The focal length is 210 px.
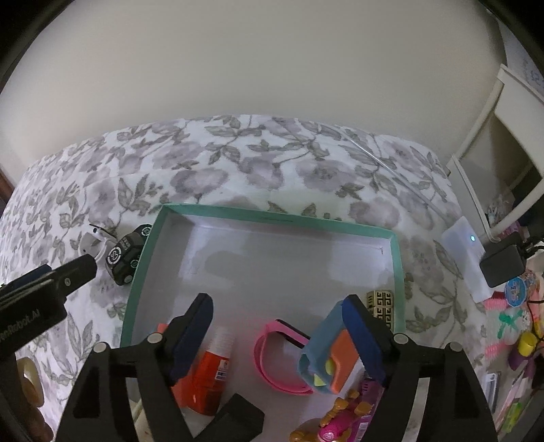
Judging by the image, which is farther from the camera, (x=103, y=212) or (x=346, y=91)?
(x=346, y=91)

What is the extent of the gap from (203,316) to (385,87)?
0.385 metres

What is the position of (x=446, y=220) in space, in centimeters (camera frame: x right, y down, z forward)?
(25.0, -2.8, 23.0)

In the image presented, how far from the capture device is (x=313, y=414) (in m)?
0.129

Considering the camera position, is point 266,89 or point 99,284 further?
point 266,89

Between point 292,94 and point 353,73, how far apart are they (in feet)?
0.348

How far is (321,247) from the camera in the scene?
0.199 m

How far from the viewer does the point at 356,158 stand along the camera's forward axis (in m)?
0.268

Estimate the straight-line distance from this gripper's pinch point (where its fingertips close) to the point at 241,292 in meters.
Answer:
0.058

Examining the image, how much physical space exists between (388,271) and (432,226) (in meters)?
0.116

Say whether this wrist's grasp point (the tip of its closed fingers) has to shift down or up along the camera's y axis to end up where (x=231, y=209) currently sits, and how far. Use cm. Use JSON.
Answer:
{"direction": "up", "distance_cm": 6.3}

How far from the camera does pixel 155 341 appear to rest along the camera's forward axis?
0.213 feet

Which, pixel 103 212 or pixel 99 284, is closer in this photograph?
pixel 99 284

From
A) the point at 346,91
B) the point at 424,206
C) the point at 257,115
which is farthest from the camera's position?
the point at 257,115

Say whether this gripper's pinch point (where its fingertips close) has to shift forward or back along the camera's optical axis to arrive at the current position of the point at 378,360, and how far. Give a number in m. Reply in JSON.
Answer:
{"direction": "back", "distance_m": 0.065}

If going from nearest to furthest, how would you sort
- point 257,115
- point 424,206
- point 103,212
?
point 103,212 → point 424,206 → point 257,115

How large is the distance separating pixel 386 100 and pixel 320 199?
235 mm

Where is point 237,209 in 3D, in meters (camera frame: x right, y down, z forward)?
(-0.035, -0.027, 0.186)

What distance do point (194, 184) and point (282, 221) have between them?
0.122 meters

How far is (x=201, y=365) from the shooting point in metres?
0.128

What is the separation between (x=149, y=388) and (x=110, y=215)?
0.845 ft

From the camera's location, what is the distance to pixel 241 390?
0.138 metres

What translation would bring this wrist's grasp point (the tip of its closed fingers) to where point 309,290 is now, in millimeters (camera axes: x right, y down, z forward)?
(29, 9, 52)

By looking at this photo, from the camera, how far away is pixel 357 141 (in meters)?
0.288

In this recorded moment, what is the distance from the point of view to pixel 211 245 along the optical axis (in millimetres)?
197

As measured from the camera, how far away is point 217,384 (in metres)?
0.124

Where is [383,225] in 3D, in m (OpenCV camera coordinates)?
(0.124, -0.016, 0.218)
